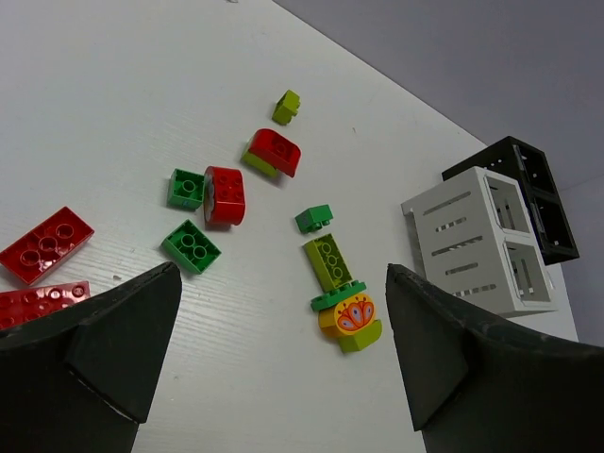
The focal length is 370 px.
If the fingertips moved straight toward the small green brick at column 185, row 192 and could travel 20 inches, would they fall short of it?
No
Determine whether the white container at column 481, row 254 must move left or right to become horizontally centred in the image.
left
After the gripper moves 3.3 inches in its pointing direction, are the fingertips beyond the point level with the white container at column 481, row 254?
No
